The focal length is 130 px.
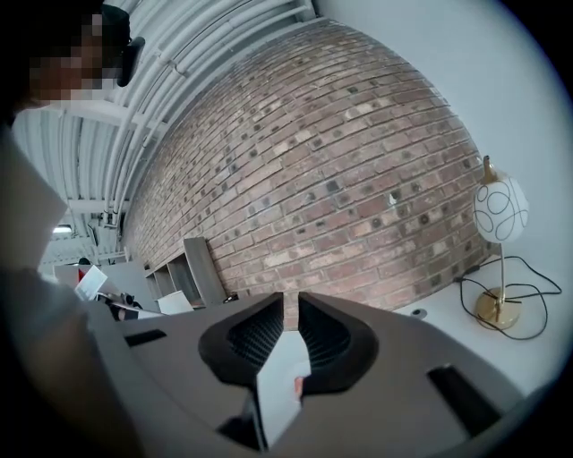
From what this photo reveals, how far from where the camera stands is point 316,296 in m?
0.095

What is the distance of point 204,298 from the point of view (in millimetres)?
528

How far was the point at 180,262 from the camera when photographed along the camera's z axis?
695 mm

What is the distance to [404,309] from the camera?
0.369 metres

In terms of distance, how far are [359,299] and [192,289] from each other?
91.7 cm

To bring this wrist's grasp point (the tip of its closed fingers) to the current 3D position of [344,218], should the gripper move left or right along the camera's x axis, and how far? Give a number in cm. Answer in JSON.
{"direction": "right", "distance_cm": 19.7}

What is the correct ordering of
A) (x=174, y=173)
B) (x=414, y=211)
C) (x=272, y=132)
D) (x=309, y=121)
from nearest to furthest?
(x=414, y=211) < (x=309, y=121) < (x=272, y=132) < (x=174, y=173)

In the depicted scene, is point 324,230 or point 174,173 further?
point 174,173

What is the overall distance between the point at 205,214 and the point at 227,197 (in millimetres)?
195

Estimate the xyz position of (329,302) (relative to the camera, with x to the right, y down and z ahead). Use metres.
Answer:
(0.027, 0.052, 0.084)

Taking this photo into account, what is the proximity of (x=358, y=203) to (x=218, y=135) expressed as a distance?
2.626ft

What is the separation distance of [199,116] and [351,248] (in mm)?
1261

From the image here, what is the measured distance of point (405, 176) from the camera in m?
0.365

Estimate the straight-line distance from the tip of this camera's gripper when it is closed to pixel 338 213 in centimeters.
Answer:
40.3

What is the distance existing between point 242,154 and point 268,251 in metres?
0.471

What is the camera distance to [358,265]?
0.438m

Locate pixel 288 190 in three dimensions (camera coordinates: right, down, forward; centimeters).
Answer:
(-0.2, -14.2, 51.0)

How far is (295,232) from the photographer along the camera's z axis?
510 millimetres

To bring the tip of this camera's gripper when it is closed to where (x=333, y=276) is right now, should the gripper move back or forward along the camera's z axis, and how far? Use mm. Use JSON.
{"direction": "forward", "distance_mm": 364}

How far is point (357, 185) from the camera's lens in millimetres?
425

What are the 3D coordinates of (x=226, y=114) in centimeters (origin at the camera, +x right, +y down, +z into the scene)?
(-36.2, -65.1, 61.0)

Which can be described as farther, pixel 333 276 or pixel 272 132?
pixel 272 132

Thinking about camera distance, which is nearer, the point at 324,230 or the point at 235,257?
the point at 324,230

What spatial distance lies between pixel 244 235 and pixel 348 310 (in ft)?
1.881

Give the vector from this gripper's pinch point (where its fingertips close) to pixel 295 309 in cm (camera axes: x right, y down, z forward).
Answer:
(3.5, 30.2, 42.2)

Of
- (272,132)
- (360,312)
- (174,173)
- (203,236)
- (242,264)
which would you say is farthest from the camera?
(174,173)

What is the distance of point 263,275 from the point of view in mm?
571
